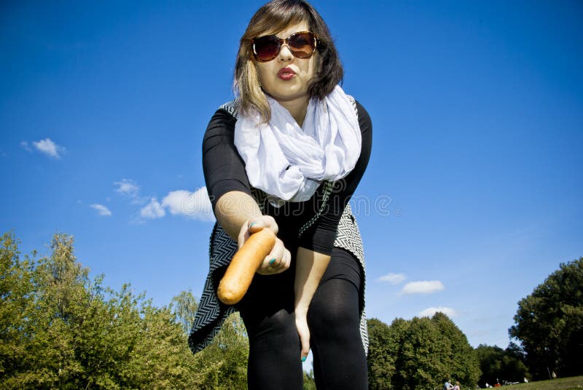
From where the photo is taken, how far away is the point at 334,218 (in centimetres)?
244

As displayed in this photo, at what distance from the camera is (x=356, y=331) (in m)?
2.25

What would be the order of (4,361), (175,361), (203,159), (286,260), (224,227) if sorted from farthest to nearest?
(175,361)
(4,361)
(203,159)
(224,227)
(286,260)

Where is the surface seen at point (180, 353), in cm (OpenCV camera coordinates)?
(-1124, 1610, 3888)

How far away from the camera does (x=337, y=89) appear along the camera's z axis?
8.07 ft

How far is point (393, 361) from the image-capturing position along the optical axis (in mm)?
61562

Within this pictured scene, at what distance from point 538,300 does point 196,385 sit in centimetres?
5281

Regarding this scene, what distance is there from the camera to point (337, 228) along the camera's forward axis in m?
2.47

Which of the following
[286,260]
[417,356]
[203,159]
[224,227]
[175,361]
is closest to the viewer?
[286,260]

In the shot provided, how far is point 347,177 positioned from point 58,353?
105ft

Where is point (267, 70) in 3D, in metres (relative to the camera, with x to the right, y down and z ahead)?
(-0.15, -0.77, 2.38)

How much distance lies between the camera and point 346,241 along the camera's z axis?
258cm

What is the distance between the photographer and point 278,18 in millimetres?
2373

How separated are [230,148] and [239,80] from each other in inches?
21.0

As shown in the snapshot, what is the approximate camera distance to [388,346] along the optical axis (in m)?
62.4

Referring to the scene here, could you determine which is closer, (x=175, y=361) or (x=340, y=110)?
(x=340, y=110)

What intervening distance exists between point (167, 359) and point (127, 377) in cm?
383

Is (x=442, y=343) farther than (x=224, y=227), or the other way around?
(x=442, y=343)

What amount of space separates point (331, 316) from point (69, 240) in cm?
4355

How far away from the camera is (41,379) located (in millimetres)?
25547

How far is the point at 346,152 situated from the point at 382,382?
222 feet

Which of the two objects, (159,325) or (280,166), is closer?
(280,166)

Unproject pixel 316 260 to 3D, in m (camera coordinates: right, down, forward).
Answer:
(0.15, 0.40, 2.33)
